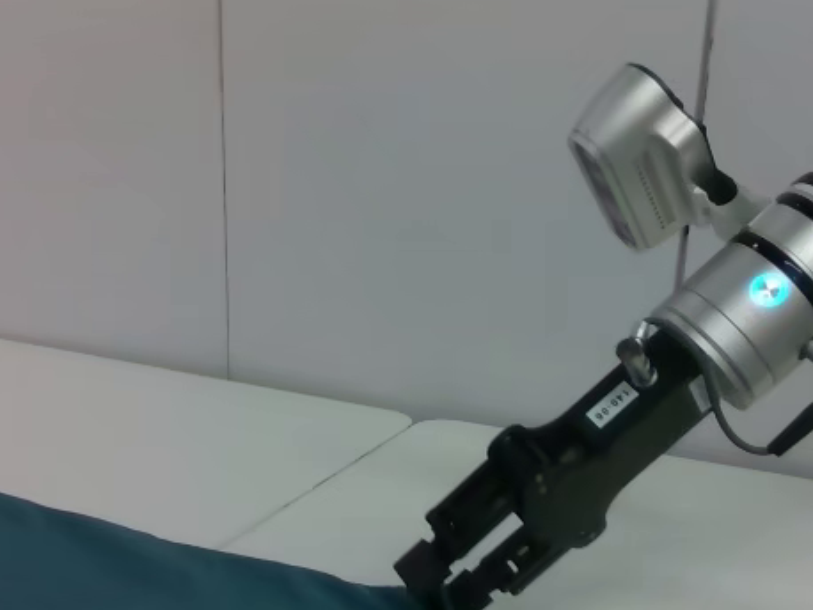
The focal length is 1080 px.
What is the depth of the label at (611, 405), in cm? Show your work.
Real span ≈ 2.3 cm
Edge pixels: (593, 421), (633, 387)
Apparent span = √((633 − 593)² + (421 − 387)²) = 52 px
Depth = focal length × real span ÷ apparent span = 1080 × 2.3 ÷ 52 = 47.8 cm
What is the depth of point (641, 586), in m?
0.60
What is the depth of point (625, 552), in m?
0.65
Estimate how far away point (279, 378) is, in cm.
96.3
